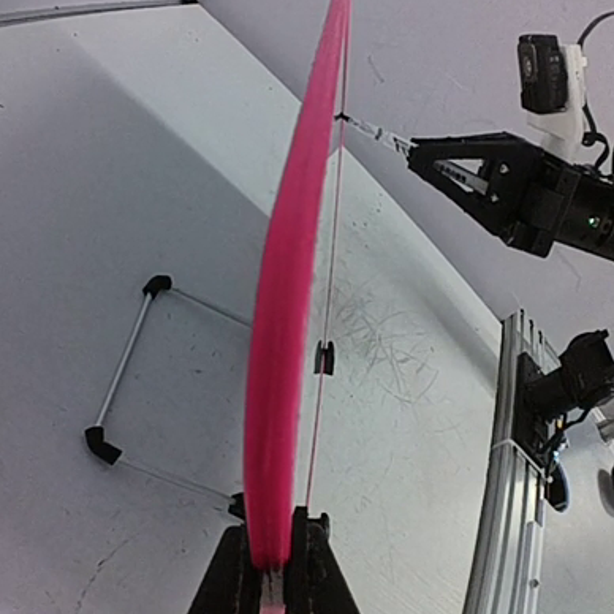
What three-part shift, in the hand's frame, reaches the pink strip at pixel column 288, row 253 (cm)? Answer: right by 0.1 centimetres, up by 5.8 centimetres and forward by 0.4 centimetres
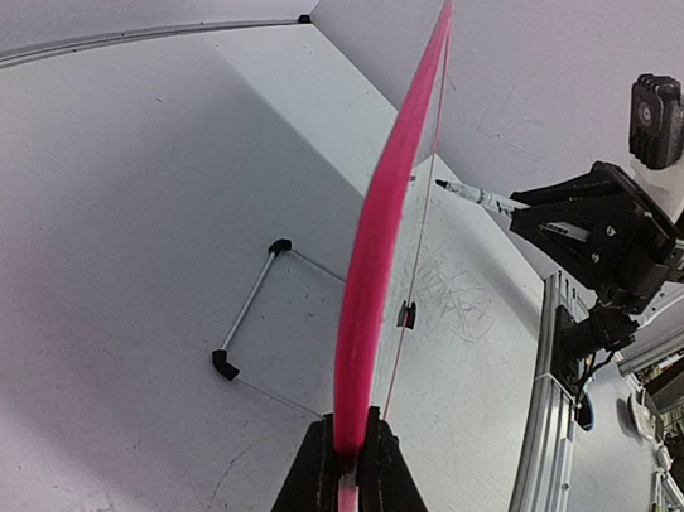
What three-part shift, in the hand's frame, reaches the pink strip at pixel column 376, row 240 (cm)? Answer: right by 0.3 centimetres, up by 5.5 centimetres and back by 0.4 centimetres
